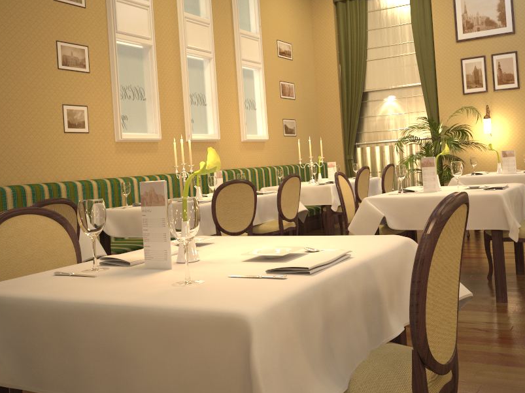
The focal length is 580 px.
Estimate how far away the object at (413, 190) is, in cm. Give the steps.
Edge pixels: (402, 190), (423, 189)
True size ≈ 17.1 cm
Apparent size = sqrt((423 - 402)^2 + (190 - 189)^2) = 21 px
Distance = focal length * true size / apparent size = 580 * 17.1 / 21 = 472.3 cm
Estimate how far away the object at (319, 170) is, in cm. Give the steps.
Edge pixels: (320, 155), (320, 183)
True size ≈ 39.2 cm
Apparent size = 183 - 155 = 28 px
Distance = focal length * true size / apparent size = 580 * 39.2 / 28 = 812.0 cm
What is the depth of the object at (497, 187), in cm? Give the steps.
Edge pixels: (484, 188), (508, 186)
True size ≈ 18.8 cm
Apparent size = sqrt((508 - 484)^2 + (188 - 186)^2) = 24 px
Distance = focal length * true size / apparent size = 580 * 18.8 / 24 = 454.3 cm
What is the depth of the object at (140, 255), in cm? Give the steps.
Edge pixels: (100, 264), (178, 249)
True size ≈ 27.9 cm
Apparent size = sqrt((178 - 100)^2 + (264 - 249)^2) = 79 px
Distance = focal length * true size / apparent size = 580 * 27.9 / 79 = 204.8 cm
